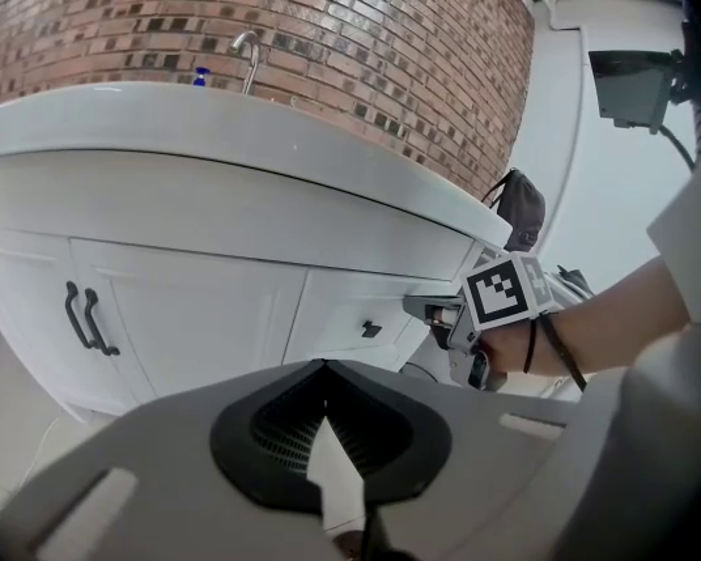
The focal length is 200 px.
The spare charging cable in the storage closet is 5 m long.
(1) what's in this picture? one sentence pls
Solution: A wide-angle view of a white kitchen-style counter with cabinets below and a brick-patterned wall behind, with a person's arm reaching in from the right holding a gripper device.
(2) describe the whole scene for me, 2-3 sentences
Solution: A white counter with a curved metal faucet runs along a brick-patterned wall, with white cabinet doors and a drawer below it. On the right, a person's forearm extends toward the drawer area with a gripper device and a black-and-white marker cube. Part of the camera's own gripper hardware fills the bottom of the frame.
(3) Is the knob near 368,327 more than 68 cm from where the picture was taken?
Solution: no
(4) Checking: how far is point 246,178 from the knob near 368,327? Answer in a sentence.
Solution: The real-world distance between point 246,178 and the knob near 368,327 is approximately 28.5 cm.
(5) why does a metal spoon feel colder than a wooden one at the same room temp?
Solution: Metal conducts heat away from your hand faster than wood does.
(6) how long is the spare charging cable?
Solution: 5 m
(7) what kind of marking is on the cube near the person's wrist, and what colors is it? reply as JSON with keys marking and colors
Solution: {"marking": "square fiducial-style pattern", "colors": ["black", "white"]}
